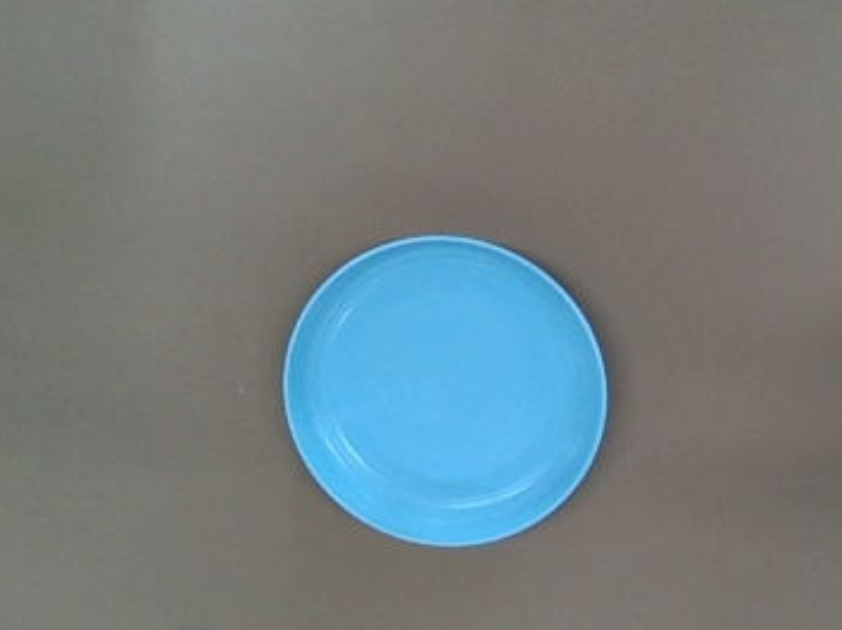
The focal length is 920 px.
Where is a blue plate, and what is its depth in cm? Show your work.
Location: (448, 391)
Edge pixels: (284, 391), (607, 391)
Apparent span = 607 - 284 = 323 px
Actual span ~ 20.1 cm
Depth = focal length * actual span / apparent span = 920 * 20.1 / 323 = 57.3 cm
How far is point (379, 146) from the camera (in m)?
0.56
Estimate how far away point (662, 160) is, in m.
0.55
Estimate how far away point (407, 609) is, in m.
0.62
